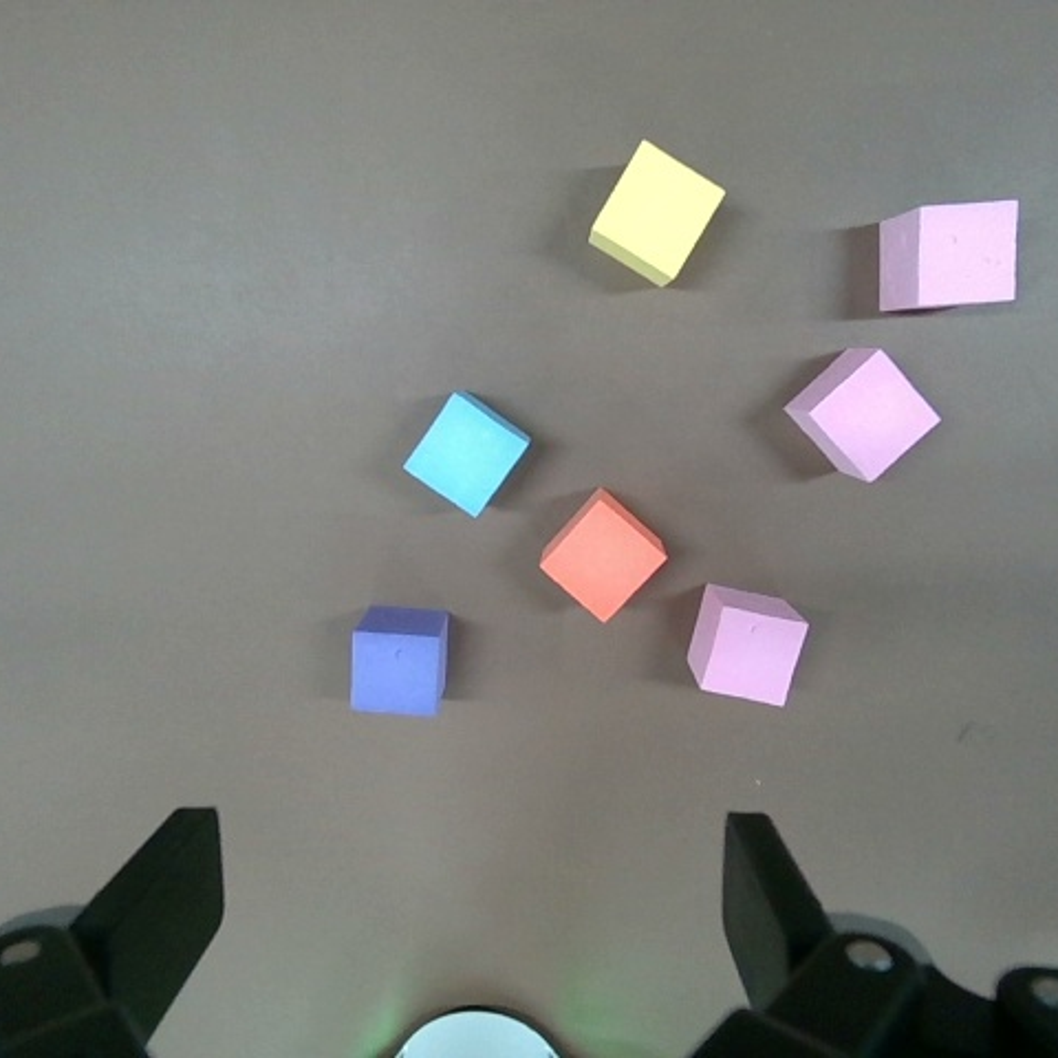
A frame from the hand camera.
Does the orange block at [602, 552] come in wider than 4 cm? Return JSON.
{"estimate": true}
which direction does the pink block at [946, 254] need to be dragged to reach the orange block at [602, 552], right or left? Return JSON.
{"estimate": "left"}
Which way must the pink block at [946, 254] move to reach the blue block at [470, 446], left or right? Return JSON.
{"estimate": "left"}
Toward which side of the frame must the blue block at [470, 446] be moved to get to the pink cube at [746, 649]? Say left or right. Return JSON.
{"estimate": "right"}
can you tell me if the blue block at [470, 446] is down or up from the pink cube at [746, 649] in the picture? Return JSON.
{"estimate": "up"}
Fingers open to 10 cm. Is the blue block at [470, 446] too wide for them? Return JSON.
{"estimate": false}
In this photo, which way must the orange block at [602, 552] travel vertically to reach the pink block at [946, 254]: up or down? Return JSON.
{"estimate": "up"}
